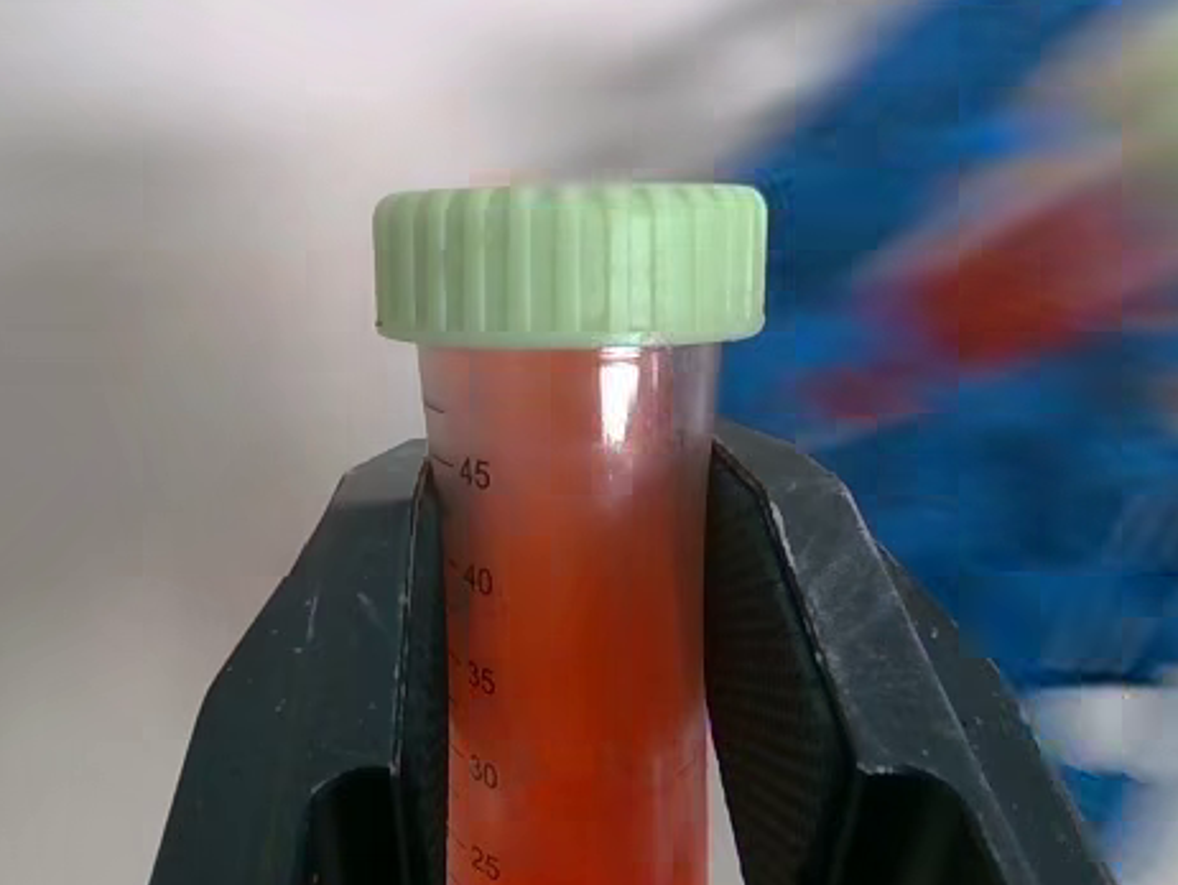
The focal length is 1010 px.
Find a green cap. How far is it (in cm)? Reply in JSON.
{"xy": [516, 263], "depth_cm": 7.5}
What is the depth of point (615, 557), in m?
0.080
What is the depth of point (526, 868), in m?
0.086
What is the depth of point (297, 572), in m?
0.074
